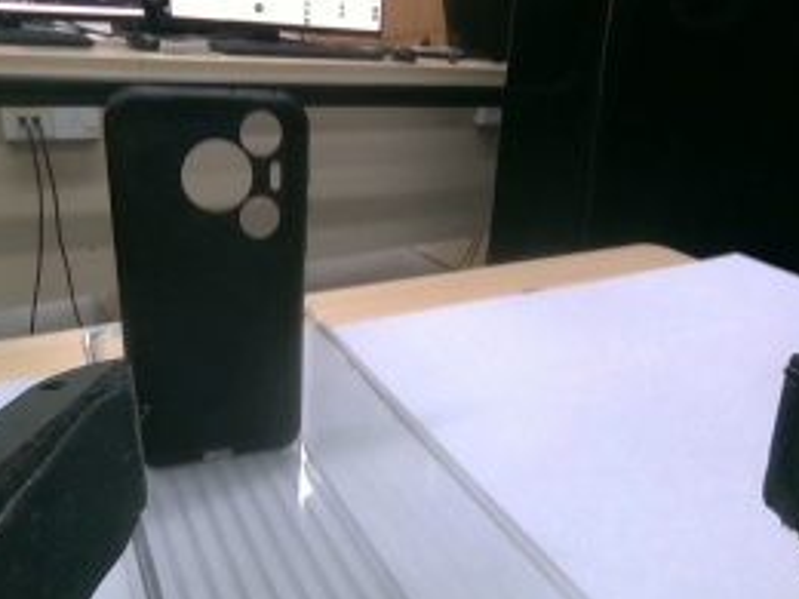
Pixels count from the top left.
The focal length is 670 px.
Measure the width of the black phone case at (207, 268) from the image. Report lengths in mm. 77 mm, roughly.
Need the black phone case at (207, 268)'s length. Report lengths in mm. I'd put the black phone case at (207, 268) at 163 mm.
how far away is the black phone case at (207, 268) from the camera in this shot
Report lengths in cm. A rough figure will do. Estimated at 28 cm.
